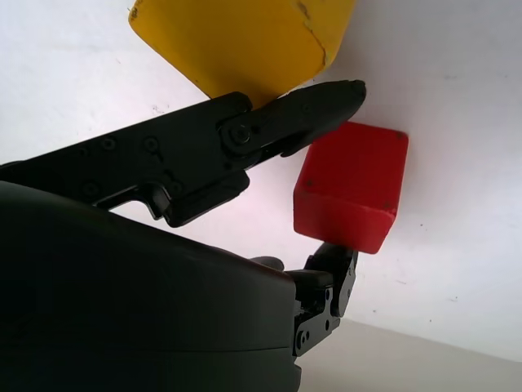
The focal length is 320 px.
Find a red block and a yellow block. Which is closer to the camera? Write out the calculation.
Red block: pixel (350, 189), depth ≈ 14.6 cm
Yellow block: pixel (244, 41), depth ≈ 8.8 cm
Compare the depths: 8.8 < 14.6
Answer: yellow block
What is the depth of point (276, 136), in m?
0.09
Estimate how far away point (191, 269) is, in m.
0.07
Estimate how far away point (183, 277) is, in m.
0.06
